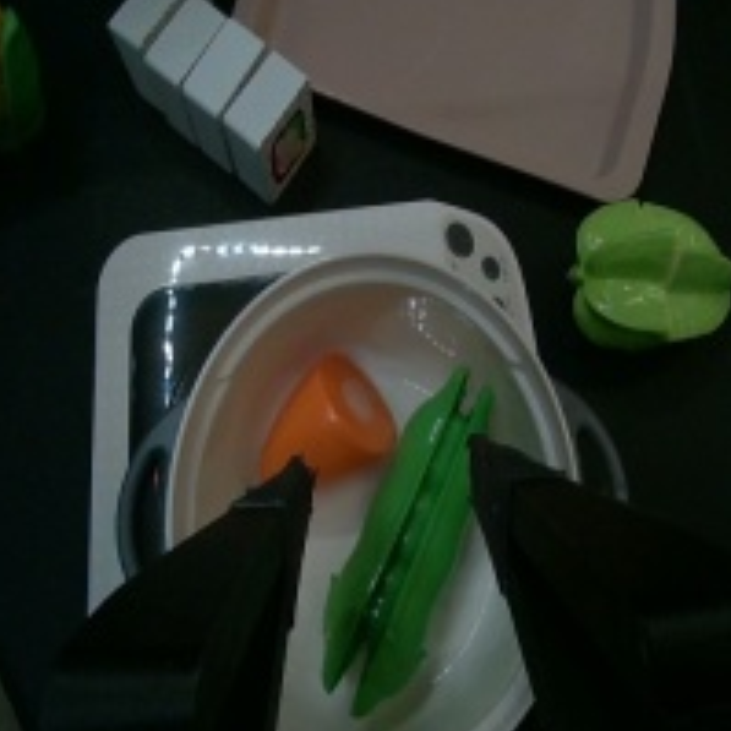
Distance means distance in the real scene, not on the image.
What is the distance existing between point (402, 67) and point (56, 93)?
0.174 metres

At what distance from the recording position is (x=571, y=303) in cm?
26.4

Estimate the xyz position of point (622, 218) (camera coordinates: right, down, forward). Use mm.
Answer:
(106, -46, 236)

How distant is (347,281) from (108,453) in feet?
0.363

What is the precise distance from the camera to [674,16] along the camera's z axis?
0.292 metres

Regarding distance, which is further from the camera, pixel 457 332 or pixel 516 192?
pixel 516 192

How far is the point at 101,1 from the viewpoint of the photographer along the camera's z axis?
30.7cm

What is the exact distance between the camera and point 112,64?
0.976 feet

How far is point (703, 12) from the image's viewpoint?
30.2cm

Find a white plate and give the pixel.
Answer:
(258, 295)

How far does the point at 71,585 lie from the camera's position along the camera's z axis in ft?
0.779

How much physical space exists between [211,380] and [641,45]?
0.253m

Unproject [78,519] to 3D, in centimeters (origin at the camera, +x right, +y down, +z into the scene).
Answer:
(-12.0, 4.9, 24.2)

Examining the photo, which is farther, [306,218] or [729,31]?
[729,31]

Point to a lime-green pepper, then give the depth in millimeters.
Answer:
(655, 269), 230 millimeters

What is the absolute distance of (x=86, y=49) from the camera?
30.0cm

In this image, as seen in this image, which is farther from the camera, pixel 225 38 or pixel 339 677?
pixel 225 38

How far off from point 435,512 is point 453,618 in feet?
0.099

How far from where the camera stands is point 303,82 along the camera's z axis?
0.825 ft
